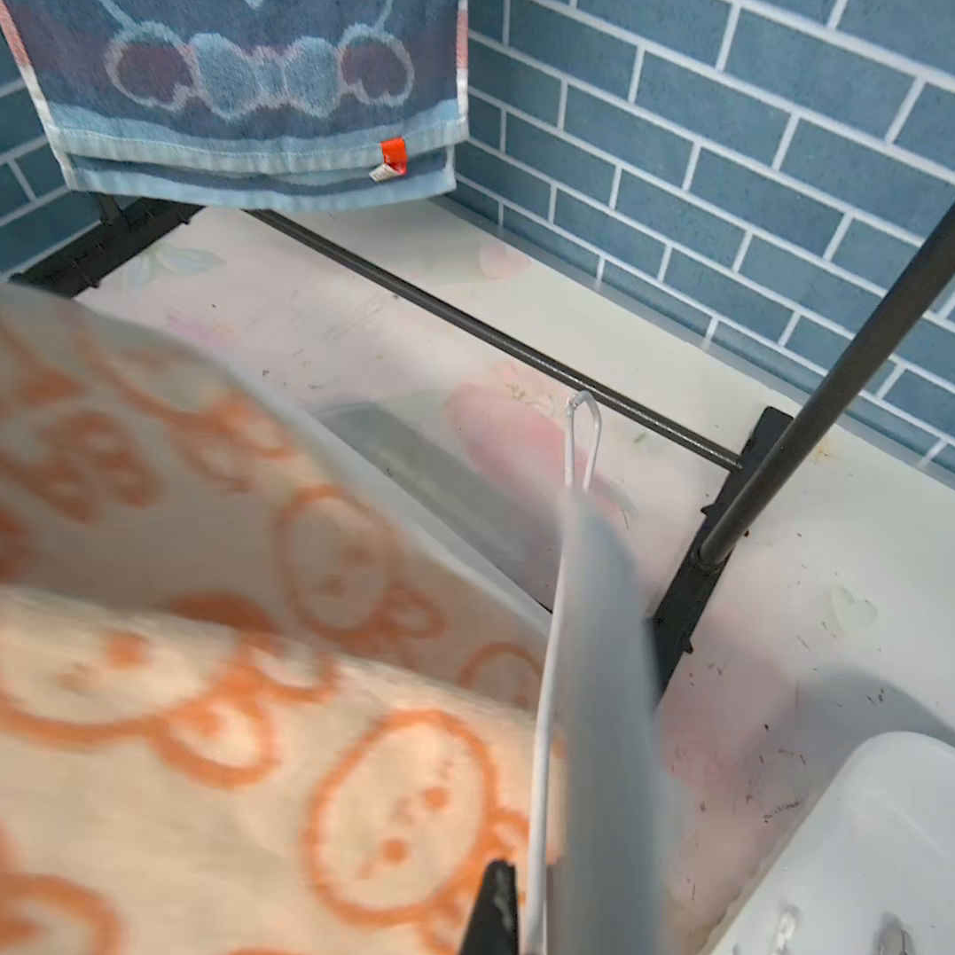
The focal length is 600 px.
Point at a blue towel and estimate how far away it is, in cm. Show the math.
Position in the image: (206, 97)
Edges: (35, 101), (465, 101)
Span in pixels = 465 − 35 = 430 px
Physical span ≈ 23.7 cm
Distance from the camera = focal length × physical span / span in pixels = 600 × 23.7 / 430 = 33.1 cm
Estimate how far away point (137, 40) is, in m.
0.305
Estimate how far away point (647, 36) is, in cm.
44.0
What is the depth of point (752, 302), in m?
0.527
